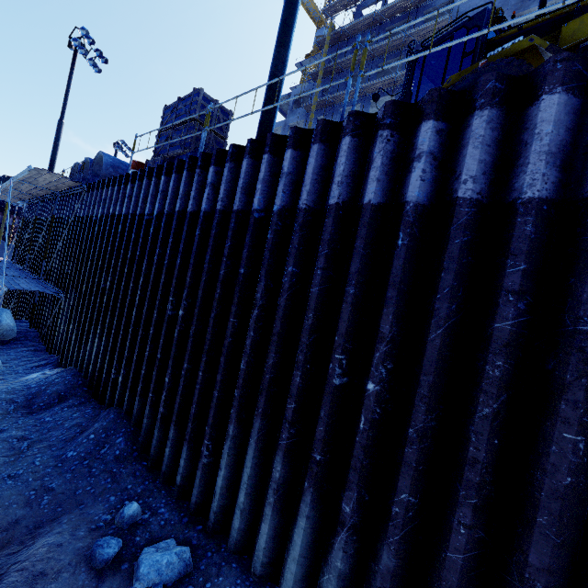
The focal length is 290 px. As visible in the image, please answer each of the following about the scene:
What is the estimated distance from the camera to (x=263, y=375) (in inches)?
166

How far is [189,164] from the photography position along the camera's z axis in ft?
20.6

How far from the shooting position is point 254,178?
5.02 m

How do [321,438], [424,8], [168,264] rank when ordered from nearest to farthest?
[321,438] → [168,264] → [424,8]

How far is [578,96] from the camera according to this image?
2.47 meters

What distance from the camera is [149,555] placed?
384 centimetres

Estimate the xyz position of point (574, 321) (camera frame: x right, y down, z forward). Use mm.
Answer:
(2131, 206, 2232)

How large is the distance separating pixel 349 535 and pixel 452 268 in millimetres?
2945

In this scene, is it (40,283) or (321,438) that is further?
(40,283)

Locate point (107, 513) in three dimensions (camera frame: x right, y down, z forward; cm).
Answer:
(-291, 343, 460)

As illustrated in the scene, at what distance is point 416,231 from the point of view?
10.2 feet

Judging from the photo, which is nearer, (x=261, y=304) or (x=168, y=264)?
(x=261, y=304)

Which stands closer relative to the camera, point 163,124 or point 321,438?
point 321,438

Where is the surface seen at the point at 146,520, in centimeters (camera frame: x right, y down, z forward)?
(-227, 348, 452)

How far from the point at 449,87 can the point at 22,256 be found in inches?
887

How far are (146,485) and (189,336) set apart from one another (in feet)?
8.89

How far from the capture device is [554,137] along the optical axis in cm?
246

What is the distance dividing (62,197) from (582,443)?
1725cm

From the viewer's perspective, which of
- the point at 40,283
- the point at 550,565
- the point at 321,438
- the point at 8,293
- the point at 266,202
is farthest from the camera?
the point at 8,293

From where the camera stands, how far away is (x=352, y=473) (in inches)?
124

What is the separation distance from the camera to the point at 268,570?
3738 millimetres

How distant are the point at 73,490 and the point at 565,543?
6.64m

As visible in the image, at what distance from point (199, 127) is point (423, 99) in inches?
281
